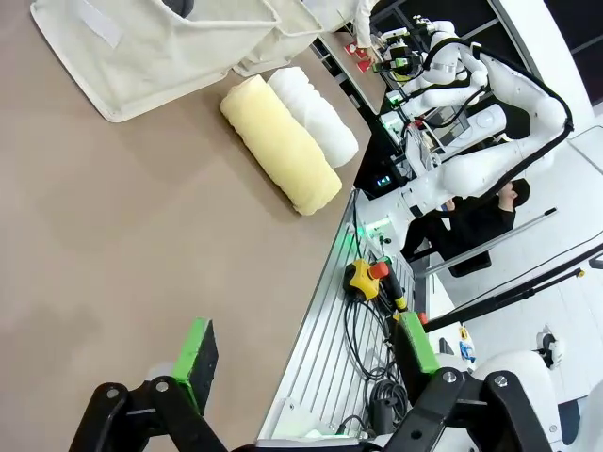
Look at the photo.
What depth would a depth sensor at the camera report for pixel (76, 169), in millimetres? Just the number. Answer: 259
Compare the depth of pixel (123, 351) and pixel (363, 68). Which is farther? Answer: pixel (363, 68)
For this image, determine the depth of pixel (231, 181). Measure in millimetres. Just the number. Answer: 426
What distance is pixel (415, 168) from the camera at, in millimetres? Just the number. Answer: 2159
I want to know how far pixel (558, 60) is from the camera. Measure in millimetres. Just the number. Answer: 2689
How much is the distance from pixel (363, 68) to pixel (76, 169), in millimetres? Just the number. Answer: 2344
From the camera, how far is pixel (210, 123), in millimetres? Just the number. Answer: 440
